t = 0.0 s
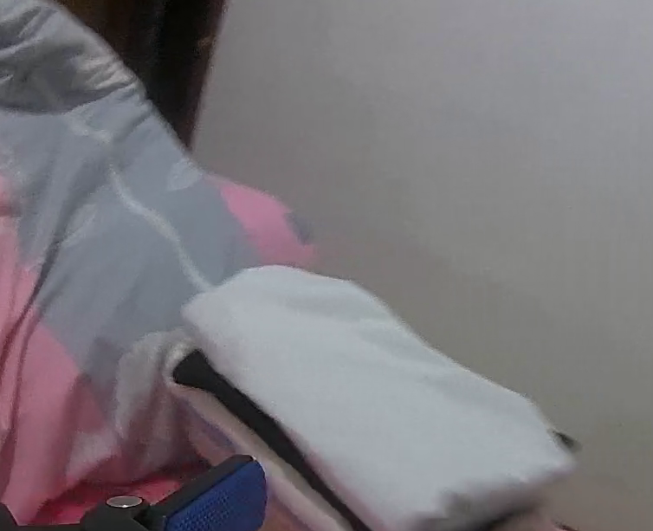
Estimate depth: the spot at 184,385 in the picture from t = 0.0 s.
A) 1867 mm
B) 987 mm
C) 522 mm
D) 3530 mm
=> C) 522 mm
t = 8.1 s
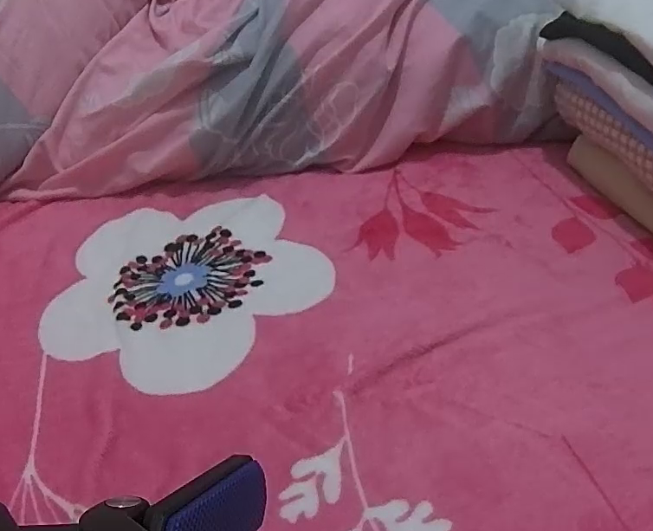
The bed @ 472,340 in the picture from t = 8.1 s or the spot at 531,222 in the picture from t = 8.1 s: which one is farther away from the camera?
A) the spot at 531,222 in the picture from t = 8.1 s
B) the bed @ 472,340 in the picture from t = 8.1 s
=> A) the spot at 531,222 in the picture from t = 8.1 s
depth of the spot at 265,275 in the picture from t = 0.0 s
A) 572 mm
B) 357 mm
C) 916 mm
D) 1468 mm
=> A) 572 mm
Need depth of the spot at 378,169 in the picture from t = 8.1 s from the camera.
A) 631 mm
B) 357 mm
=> A) 631 mm
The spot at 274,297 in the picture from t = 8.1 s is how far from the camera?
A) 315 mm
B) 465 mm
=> B) 465 mm
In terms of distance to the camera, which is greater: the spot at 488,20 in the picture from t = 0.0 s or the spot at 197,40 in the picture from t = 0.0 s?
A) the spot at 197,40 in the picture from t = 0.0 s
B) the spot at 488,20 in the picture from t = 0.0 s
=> A) the spot at 197,40 in the picture from t = 0.0 s
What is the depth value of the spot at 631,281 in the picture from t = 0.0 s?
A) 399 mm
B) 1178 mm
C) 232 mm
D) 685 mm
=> B) 1178 mm
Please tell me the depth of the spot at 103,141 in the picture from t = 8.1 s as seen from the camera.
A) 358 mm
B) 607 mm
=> B) 607 mm
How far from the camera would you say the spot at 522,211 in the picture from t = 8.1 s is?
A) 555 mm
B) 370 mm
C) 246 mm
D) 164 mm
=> A) 555 mm
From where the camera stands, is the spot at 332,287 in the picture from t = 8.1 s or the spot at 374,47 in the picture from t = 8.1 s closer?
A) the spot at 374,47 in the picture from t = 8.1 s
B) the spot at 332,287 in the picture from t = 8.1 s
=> B) the spot at 332,287 in the picture from t = 8.1 s
